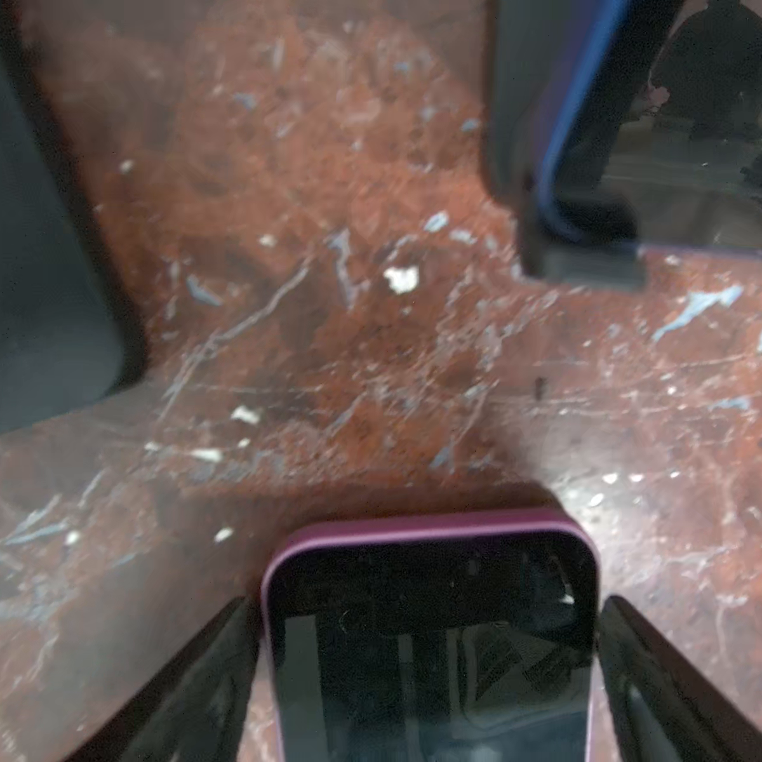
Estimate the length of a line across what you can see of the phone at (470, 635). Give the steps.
Real size ~ 6.9 cm
Endpoints: (267, 635), (594, 635)
Size in the image = 594 - 267 = 327 px
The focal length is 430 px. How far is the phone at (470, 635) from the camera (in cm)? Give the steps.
Depth = focal length * real size / size in the image = 430 * 6.9 / 327 = 9.1 cm
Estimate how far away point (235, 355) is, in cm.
8.7
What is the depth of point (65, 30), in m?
0.075
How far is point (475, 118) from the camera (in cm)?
8.4
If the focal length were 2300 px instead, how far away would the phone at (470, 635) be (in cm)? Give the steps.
Depth = focal length * real size / size in the image = 2300 * 6.9 / 327 = 48.5 cm
